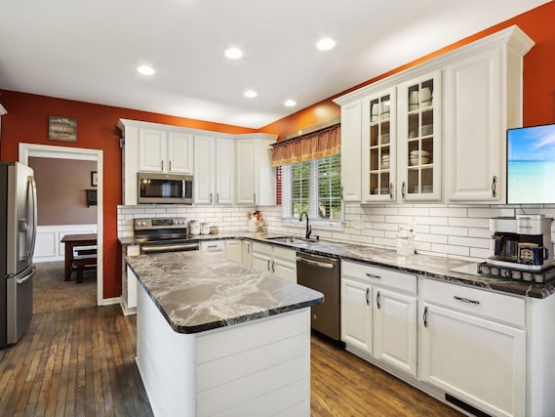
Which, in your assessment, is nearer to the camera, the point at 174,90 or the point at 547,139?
the point at 547,139

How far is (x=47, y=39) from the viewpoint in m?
2.52

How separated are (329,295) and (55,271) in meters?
6.03

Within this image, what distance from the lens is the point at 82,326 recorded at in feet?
11.4

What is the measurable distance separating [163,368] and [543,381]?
7.09ft

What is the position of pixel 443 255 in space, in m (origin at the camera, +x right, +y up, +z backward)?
(1.42, -0.40, -2.74)

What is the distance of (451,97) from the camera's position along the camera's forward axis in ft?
7.78

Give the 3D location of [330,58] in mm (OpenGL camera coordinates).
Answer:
(483, 1392, -2921)

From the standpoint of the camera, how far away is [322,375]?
2.52 m

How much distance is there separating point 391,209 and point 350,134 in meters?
0.87

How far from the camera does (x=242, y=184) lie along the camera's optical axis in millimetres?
4923

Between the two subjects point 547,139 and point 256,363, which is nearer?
point 256,363

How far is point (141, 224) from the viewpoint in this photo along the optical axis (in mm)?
4309

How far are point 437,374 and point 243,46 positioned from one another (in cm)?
293

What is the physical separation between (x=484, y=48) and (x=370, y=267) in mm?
1749

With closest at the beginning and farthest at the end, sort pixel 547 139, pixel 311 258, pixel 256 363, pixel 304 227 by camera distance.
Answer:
pixel 256 363, pixel 547 139, pixel 311 258, pixel 304 227

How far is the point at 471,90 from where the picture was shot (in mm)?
2263

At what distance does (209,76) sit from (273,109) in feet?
4.45

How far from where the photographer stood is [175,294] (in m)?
1.59

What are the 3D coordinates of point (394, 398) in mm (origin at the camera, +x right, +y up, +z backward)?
(821, -1342, -2240)

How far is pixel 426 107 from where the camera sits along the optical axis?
254 cm

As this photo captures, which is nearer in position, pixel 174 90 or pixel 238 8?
pixel 238 8

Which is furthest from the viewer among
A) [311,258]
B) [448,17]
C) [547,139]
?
[311,258]
